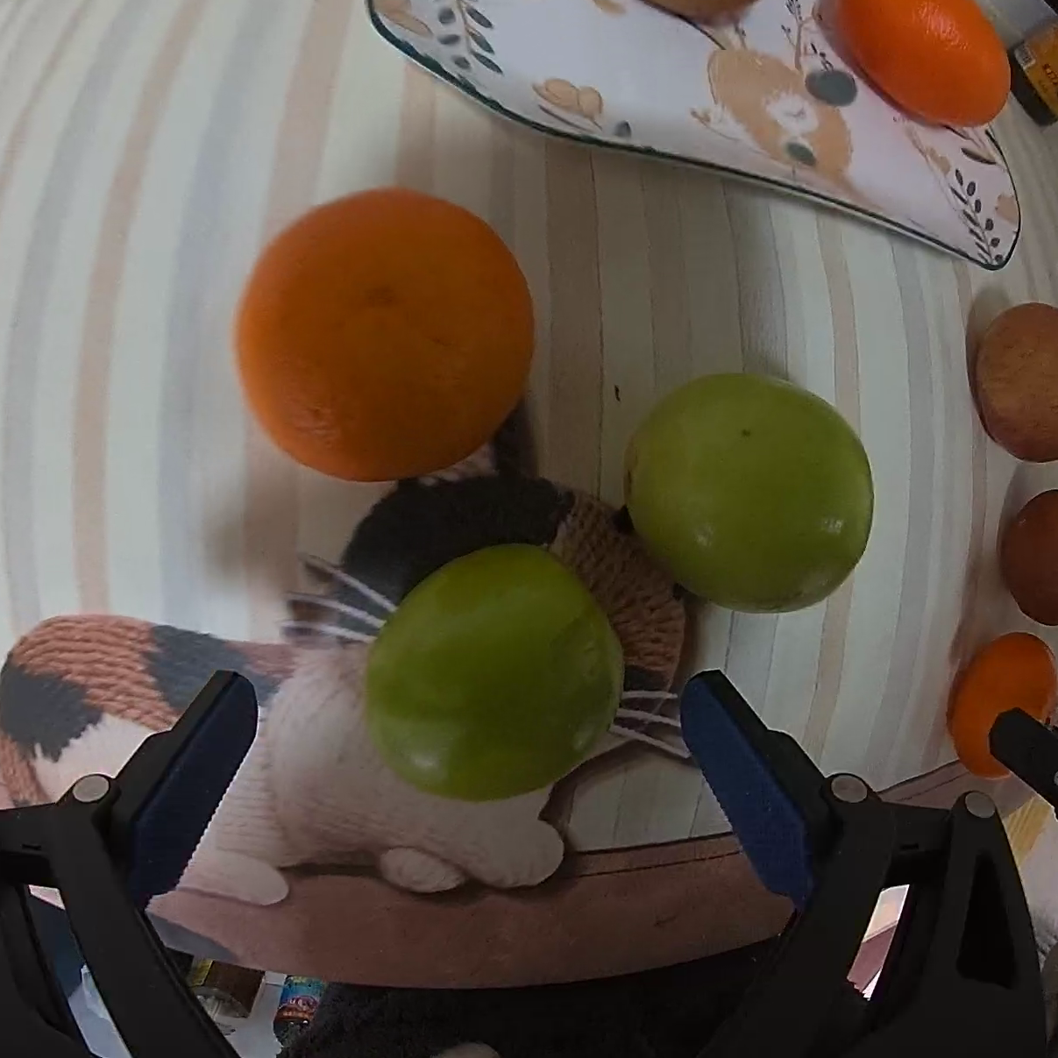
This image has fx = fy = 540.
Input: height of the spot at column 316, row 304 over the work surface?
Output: 4.9 centimetres.
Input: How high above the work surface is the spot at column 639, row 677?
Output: 0.0 centimetres.
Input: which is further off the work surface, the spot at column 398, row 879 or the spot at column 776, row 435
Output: The spot at column 776, row 435.
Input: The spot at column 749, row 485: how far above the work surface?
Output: 4.7 centimetres.
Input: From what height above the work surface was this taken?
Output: 13.7 centimetres.
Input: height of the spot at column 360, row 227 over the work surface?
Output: 4.6 centimetres.
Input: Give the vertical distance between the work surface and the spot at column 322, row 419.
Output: 4.5 centimetres.
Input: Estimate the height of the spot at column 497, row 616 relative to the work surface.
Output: 4.1 centimetres.
